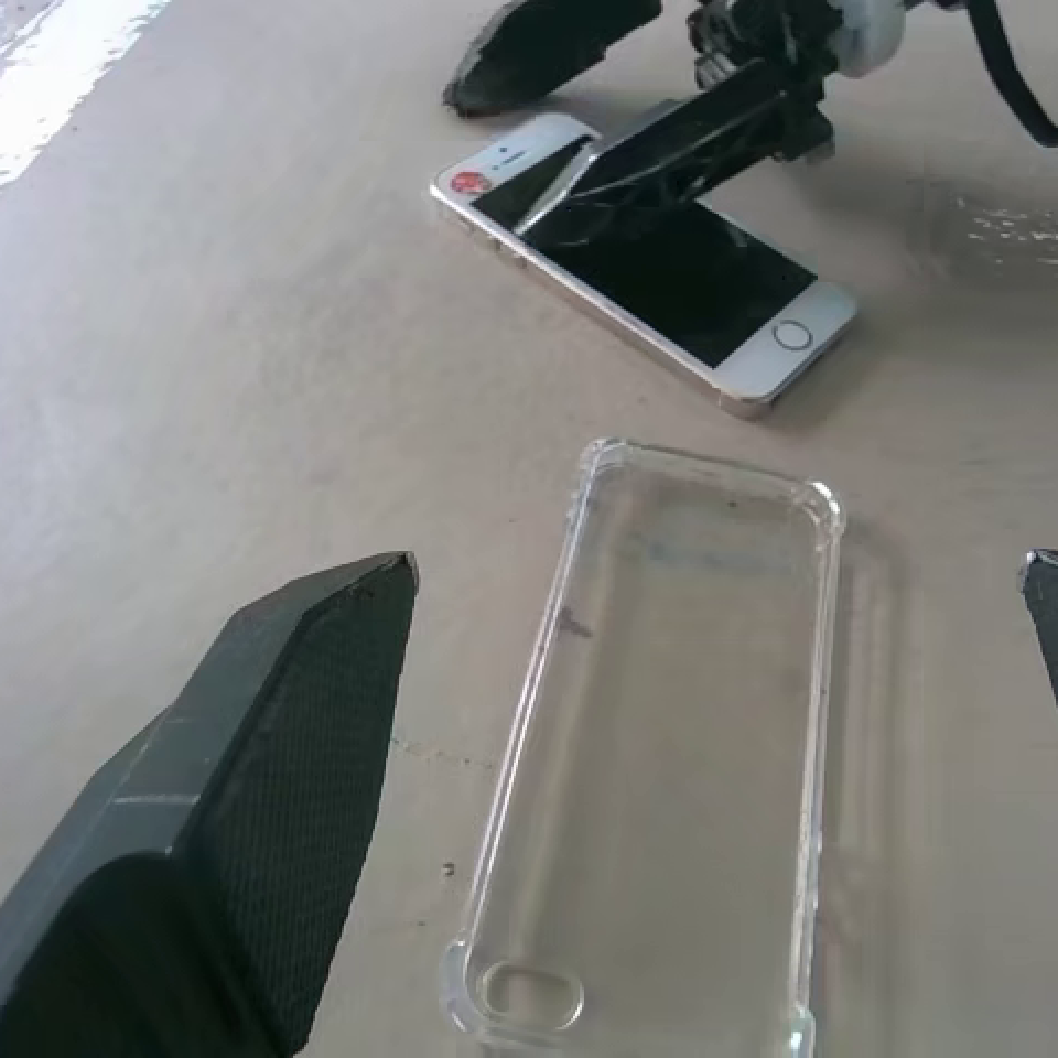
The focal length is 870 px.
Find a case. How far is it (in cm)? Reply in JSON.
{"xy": [644, 898], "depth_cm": 15.7}
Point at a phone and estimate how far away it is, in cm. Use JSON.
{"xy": [697, 292], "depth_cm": 24.1}
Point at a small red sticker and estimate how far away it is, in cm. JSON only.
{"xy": [468, 181], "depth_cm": 26.4}
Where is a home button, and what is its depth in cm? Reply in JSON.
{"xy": [790, 331], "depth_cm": 23.8}
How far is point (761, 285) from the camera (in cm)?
24.5
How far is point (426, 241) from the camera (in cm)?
25.2
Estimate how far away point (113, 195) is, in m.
0.248
